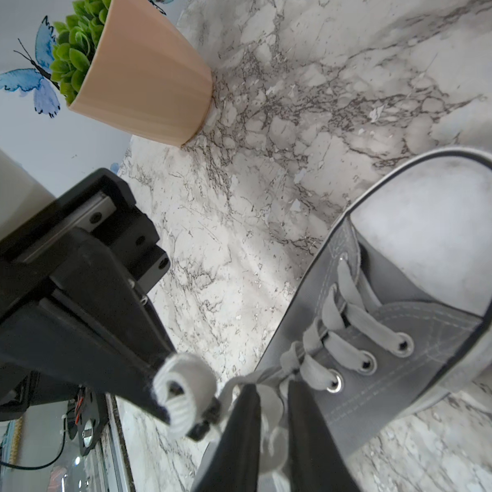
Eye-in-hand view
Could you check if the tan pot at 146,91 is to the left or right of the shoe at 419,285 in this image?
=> Left.
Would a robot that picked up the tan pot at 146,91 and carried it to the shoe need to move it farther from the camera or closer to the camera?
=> Closer.
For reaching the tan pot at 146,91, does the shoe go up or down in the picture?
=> Up.
